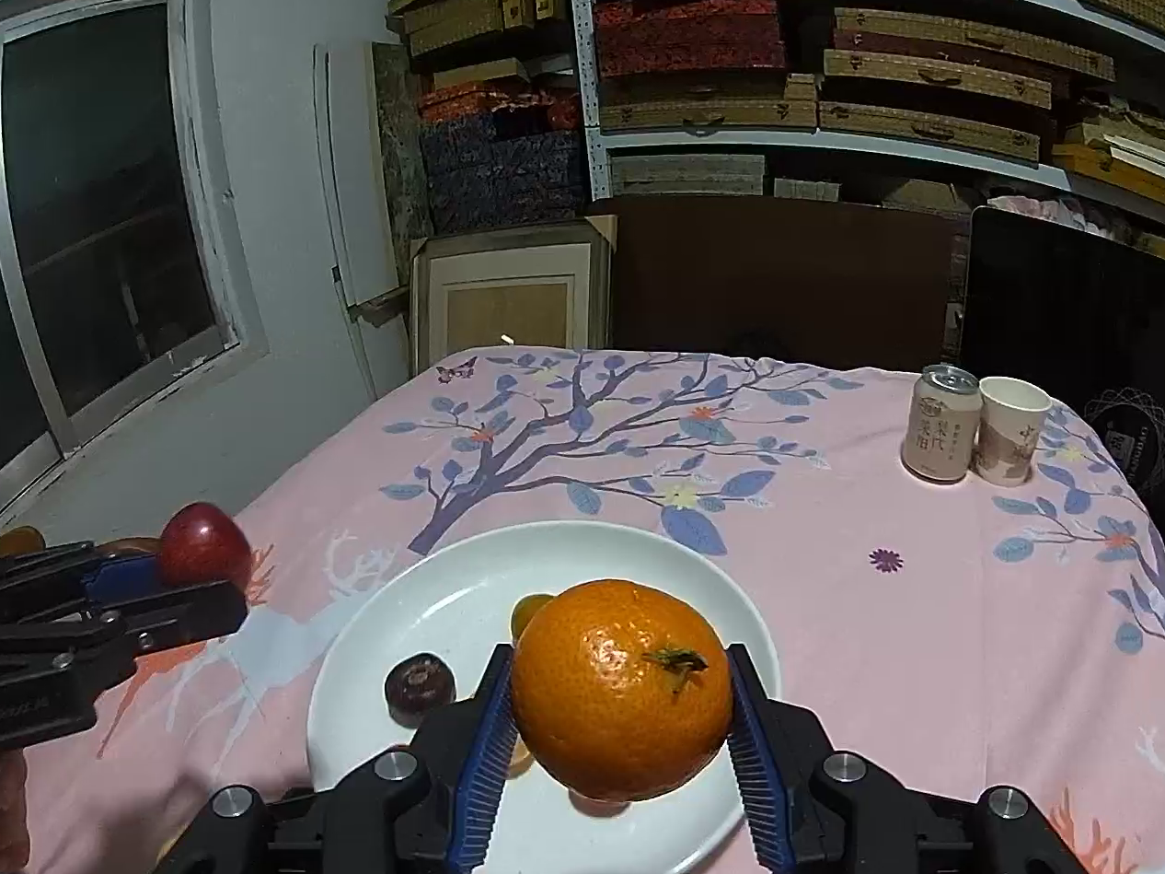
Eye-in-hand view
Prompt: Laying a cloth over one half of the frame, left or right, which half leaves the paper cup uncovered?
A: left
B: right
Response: A

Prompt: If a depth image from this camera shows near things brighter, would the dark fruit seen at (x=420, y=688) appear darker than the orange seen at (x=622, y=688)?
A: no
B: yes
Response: B

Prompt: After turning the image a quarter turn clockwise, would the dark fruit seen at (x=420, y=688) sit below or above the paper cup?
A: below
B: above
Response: B

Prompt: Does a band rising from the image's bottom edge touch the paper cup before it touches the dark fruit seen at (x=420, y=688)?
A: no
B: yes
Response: A

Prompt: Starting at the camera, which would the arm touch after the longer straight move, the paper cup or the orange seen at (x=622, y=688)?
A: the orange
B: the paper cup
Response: B

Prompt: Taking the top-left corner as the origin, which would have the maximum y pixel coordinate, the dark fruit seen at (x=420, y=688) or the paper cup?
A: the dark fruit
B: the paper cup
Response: A

